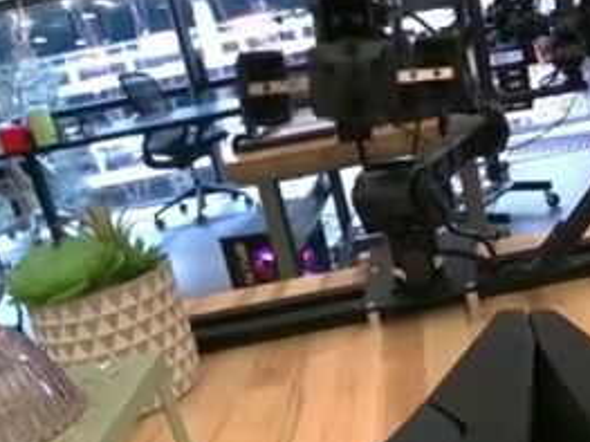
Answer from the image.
Which one is closer to the lens, the spot at pixel <153, 61> or the spot at pixel <566, 252>, in this image? -> the spot at pixel <566, 252>
How far away from the viewer does the spot at pixel <200, 221> sit? Measure in millimeters. Say it as you would aloud. -> four thousand six hundred ninety-five millimetres
between the spot at pixel <431, 106> and the spot at pixel <400, 270> which is further from camera -> the spot at pixel <400, 270>
Could you figure out which of the spot at pixel <111, 328> and the spot at pixel <317, 281> is farther away? -> the spot at pixel <317, 281>
